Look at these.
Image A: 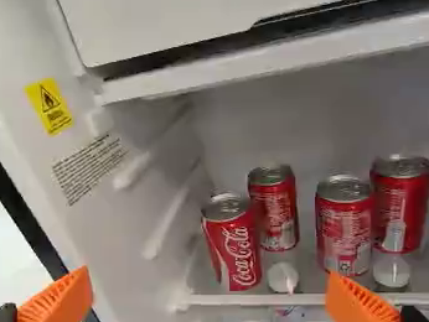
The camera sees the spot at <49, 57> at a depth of 214 mm.
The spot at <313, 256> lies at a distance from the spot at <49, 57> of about 344 mm.
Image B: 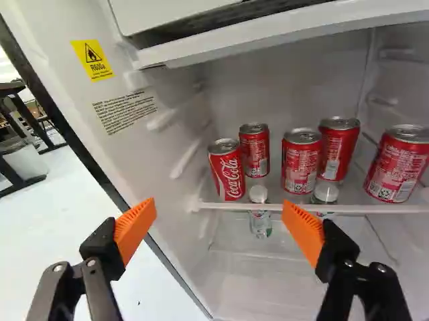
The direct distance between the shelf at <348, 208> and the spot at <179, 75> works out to 357 mm.
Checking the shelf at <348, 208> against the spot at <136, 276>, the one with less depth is the shelf at <348, 208>.
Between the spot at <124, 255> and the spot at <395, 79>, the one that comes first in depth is the spot at <124, 255>.
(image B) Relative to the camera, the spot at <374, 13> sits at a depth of 124 mm.
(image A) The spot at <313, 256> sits 367 mm from the camera.
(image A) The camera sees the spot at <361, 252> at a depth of 292 mm.
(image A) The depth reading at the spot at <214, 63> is 224 mm.
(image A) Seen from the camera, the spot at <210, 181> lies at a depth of 537 mm.
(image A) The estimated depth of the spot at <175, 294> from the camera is 339 mm.
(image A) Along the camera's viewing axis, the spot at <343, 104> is 472 mm out.
